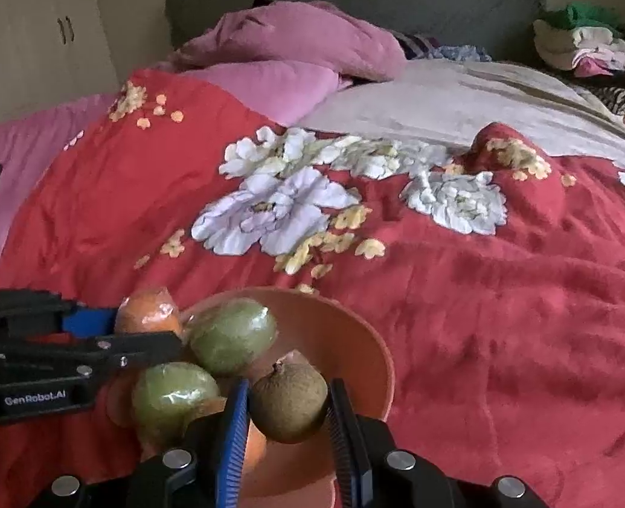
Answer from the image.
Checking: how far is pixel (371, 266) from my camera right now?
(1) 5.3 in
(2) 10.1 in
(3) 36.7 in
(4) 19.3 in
2
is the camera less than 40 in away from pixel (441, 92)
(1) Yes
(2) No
1
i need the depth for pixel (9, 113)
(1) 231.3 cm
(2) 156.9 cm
2
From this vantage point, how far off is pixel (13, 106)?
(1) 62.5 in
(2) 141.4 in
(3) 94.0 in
1
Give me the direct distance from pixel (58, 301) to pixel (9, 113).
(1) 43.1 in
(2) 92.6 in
2
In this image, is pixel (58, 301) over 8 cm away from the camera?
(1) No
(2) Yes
2
